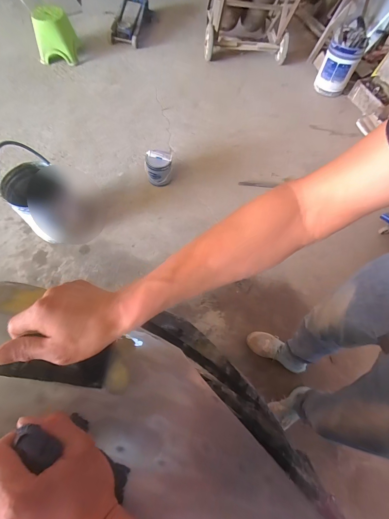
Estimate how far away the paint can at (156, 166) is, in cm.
162.4
